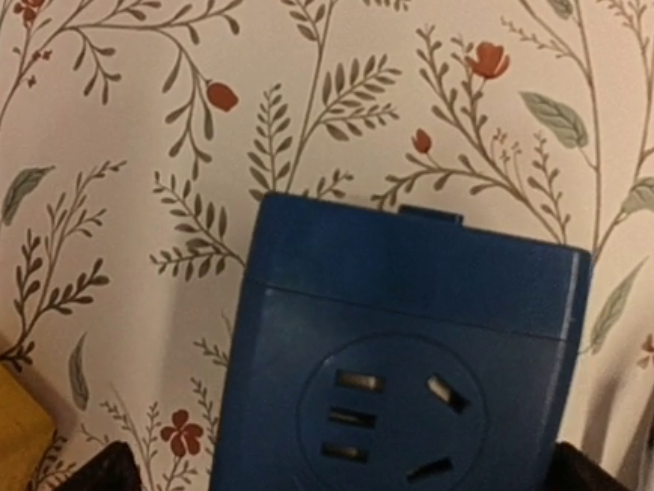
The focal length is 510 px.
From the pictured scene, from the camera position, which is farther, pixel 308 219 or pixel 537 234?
pixel 537 234

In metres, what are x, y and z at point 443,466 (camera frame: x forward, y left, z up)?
(0.078, -0.019, -0.037)

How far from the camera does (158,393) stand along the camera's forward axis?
0.146 metres

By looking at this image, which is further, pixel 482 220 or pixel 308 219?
pixel 482 220

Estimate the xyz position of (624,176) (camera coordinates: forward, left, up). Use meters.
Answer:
(0.133, -0.087, 0.019)

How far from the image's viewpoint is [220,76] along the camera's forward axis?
0.147 metres

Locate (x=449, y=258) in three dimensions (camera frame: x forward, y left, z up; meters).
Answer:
(0.080, -0.019, -0.002)

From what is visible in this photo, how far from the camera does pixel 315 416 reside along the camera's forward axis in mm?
81

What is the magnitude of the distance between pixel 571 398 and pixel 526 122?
8.1cm

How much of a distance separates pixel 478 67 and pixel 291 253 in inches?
3.62

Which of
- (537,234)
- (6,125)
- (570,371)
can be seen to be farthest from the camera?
(6,125)

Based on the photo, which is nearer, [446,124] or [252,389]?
[252,389]

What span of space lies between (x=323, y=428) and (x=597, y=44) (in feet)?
0.443

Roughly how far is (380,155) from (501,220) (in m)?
0.038

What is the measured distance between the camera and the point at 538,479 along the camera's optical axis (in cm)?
7.7

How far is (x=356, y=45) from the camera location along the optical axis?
14.3 cm

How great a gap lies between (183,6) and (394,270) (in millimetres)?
121

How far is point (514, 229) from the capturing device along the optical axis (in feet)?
0.446

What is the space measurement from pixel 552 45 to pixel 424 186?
60 millimetres

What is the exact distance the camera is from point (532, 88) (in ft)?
0.448

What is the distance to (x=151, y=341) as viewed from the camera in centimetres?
14.6

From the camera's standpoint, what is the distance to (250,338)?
0.271 ft

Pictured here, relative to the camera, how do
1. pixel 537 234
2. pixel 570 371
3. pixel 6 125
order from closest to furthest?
pixel 570 371, pixel 537 234, pixel 6 125
